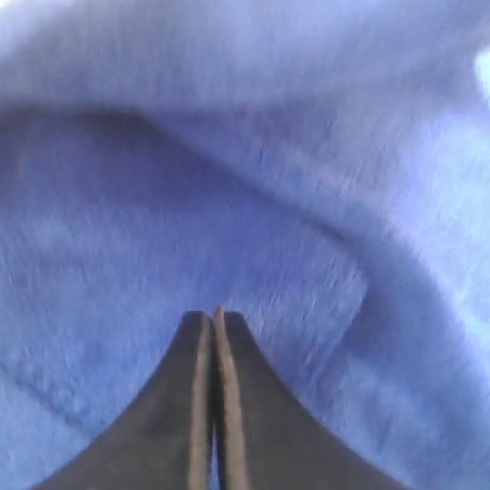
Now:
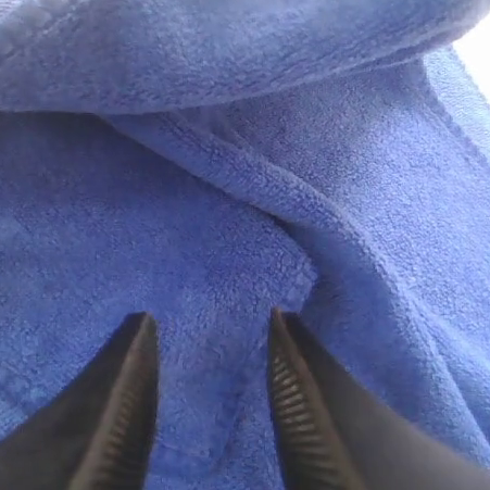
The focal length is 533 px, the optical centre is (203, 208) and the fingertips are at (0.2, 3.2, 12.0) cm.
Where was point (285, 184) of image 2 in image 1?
[336, 189]
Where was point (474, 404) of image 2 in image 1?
out of view
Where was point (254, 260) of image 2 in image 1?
[303, 269]
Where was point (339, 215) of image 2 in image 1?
[390, 224]
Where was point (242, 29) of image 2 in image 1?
[305, 18]
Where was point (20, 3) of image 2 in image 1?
out of view
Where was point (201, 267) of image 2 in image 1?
[247, 275]
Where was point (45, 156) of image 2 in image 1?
[90, 157]
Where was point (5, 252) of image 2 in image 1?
[49, 255]
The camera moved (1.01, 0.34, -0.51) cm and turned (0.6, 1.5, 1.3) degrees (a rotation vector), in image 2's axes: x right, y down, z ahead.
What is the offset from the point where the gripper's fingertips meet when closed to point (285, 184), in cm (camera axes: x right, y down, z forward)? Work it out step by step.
Same point in image 1: (336, 189)
Lens distortion: small
With the camera's turn undone = (336, 189) rotated by (-0.6, -1.5, -1.3) degrees = (321, 192)
Shift in x = 321 - 285 = 36 px
Pixels from centre = 321 - 203 = 118 px
Depth = (focal length * move right - pixels from centre * move ahead) / shift = (533 * 1.01 - 118 * (-0.51)) / 36 = (538.33 - (-60.18)) / 36 = 598.51 / 36 = 16.6 cm
Right of the camera = (x - centre x) * depth / focal length = (285 - 203) * 16.6 / 533 = 2.6 cm
Down from the camera = (y - centre y) * depth / focal length = (184 - 208) * 16.6 / 533 = -0.7 cm
Offset = (right, down, depth) - fingertips = (2.6, -0.7, 16.6) - (0.2, 3.2, 12.0) = (2.4, -3.9, 4.6) cm
Between the fingers? no
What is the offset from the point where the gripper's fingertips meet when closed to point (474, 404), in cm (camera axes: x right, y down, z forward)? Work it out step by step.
Same point in image 1: out of view, so can't triangulate
Depth by eye ≈ 16.8 cm
Right of the camera ≈ 8.4 cm
Down from the camera ≈ 6.1 cm
Offset = (right, down, depth) - fingertips = (8.4, 6.1, 16.8) - (0.2, 3.2, 12.0) = (8.2, 2.9, 4.8) cm
Between the fingers? no
